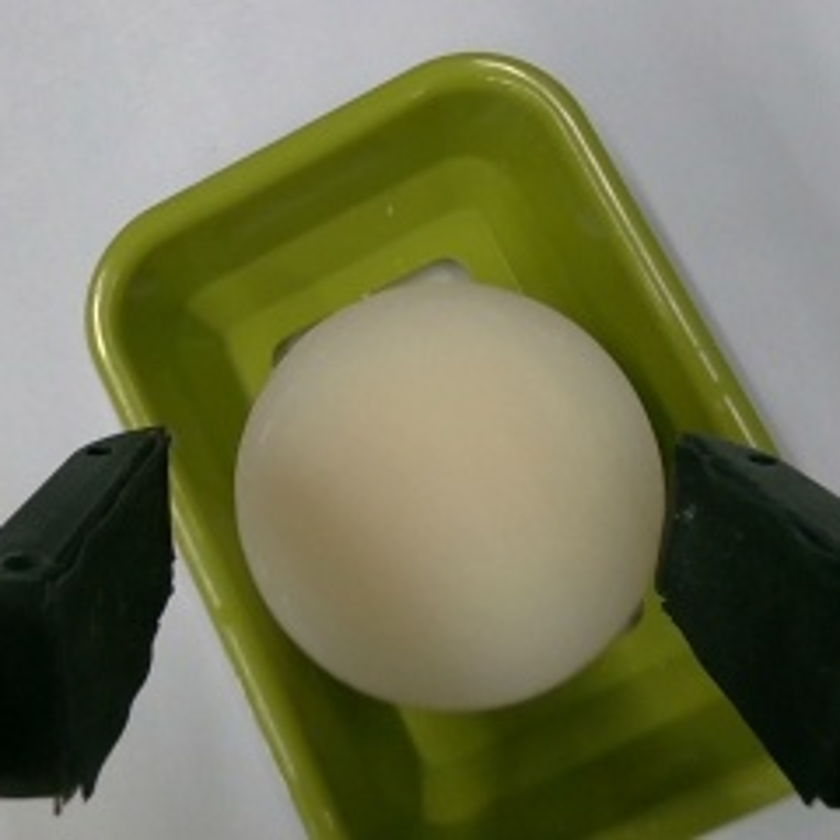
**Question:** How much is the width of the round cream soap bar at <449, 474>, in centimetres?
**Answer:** Around 6.3 centimetres, I'd say.

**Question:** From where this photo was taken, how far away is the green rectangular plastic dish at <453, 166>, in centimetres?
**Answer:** Depth: 14.4 centimetres.

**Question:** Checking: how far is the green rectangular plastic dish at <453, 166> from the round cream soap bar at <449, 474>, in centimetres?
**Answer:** 6.5 centimetres

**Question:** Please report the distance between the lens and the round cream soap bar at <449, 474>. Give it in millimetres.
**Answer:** Maybe 111 millimetres.

